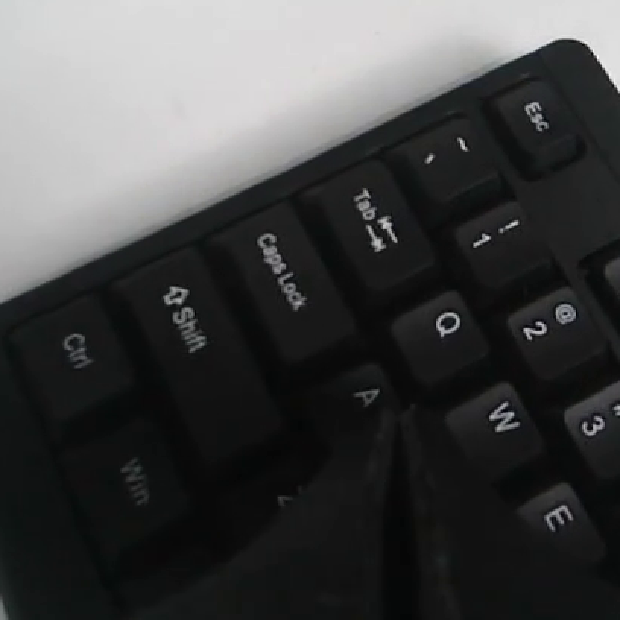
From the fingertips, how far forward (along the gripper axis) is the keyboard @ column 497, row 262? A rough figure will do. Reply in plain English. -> In the pointing direction, the distance still to close between the jaws and the keyboard is 1 inch.
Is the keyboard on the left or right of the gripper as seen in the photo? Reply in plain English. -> Measured against the claw, the keyboard lies right.
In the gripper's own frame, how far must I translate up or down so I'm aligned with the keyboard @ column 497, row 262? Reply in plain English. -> The up/down offset of the keyboard @ column 497, row 262 from the tool axis, in the gripper frame, is 3.1 cm up.
